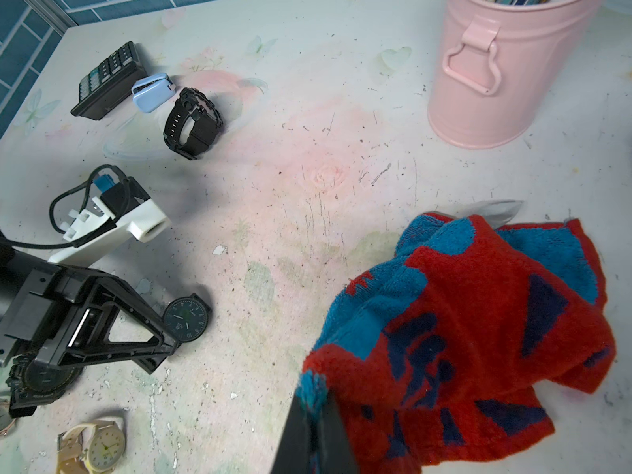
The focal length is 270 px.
[INFO] depth to the spot at pixel (53,457): 0.255 m.
[INFO] the spot at pixel (496,281) compared to the spot at pixel (505,178), nearer: The spot at pixel (496,281).
[INFO] the spot at pixel (246,197) distance to camera: 0.309 m.
[INFO] camera depth of the spot at pixel (27,421): 0.276 m.
[INFO] the spot at pixel (222,423) camera range: 0.229 m.
[INFO] camera depth of the spot at pixel (61,187): 0.401 m.
